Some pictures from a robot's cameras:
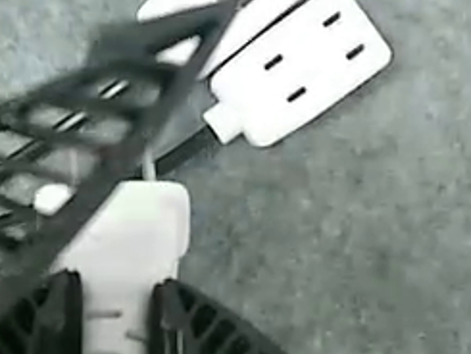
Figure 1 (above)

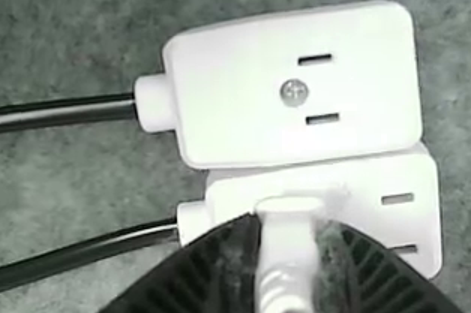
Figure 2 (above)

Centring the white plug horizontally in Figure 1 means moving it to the left.
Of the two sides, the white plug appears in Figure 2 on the right.
